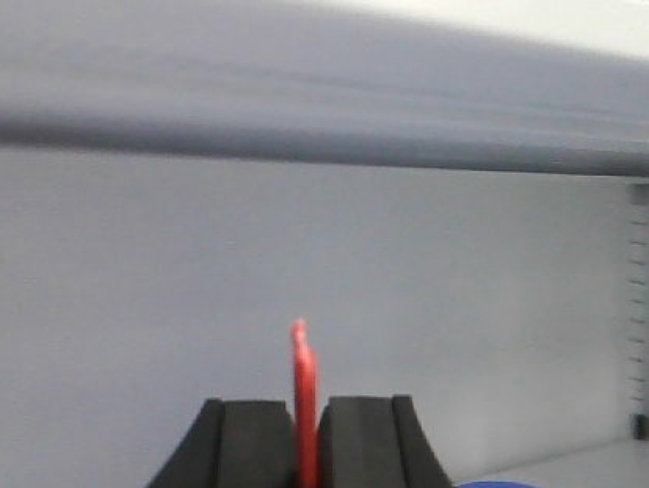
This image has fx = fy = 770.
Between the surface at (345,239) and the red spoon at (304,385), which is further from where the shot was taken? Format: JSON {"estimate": "surface at (345,239)"}
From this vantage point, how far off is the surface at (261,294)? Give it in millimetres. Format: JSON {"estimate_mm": 569}
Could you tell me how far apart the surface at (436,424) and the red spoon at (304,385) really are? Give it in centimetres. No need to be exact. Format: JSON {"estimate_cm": 58}
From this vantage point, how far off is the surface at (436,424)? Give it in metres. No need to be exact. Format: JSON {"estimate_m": 0.66}
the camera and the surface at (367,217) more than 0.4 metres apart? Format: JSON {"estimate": true}
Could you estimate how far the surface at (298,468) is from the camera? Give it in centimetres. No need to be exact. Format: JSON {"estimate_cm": 9}
